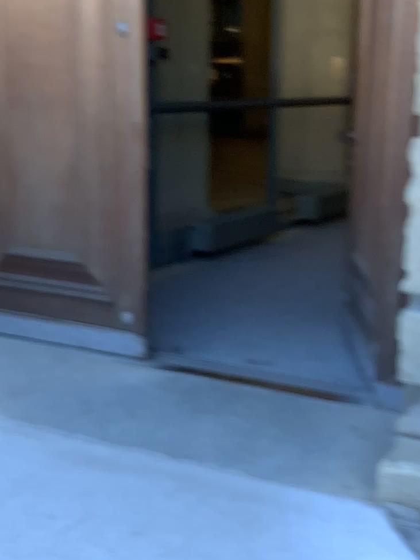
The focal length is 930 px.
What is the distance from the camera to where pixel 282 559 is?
2570 millimetres

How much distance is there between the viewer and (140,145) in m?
4.16

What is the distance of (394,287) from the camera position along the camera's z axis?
10.8 ft

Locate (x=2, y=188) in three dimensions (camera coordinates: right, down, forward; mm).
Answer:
(-1007, -445, 4494)

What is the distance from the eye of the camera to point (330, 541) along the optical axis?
2652mm

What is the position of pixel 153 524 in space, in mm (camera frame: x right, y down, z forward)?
(-170, 734, 2759)

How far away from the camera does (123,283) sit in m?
4.25

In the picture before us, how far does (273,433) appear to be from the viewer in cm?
339

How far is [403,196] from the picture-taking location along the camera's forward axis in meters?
2.89

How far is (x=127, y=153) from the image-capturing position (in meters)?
4.12

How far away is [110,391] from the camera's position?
3.85m

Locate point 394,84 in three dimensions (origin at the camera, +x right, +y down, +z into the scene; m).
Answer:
(0.63, -0.66, 3.22)
